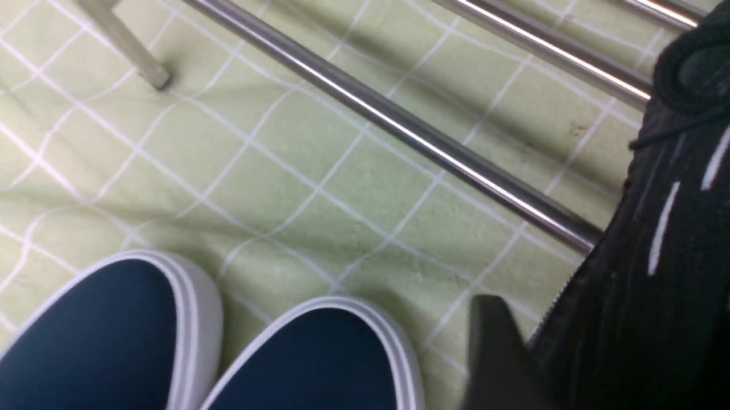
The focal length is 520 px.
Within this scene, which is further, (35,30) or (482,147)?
(35,30)

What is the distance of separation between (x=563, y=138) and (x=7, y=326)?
0.979 ft

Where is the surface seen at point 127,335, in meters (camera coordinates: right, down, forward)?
(-0.093, 0.049, 0.202)

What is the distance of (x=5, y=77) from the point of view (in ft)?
1.068

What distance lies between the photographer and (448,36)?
0.289m

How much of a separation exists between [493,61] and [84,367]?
0.783 feet

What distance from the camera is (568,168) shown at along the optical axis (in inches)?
9.81

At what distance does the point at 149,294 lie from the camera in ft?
0.686

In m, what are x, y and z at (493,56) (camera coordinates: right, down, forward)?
(0.069, -0.083, 0.280)

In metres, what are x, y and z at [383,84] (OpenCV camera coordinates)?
(0.010, -0.068, 0.283)

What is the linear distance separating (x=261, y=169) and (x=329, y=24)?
98 millimetres

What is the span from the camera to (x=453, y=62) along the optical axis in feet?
0.926

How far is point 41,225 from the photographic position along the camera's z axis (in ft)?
0.932

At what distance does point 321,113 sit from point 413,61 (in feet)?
0.193

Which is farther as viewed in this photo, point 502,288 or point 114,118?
point 114,118

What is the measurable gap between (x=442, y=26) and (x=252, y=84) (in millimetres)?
112

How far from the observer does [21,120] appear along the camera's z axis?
306 mm

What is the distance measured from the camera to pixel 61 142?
0.995 feet

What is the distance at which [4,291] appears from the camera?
0.274m

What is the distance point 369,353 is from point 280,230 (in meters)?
0.091
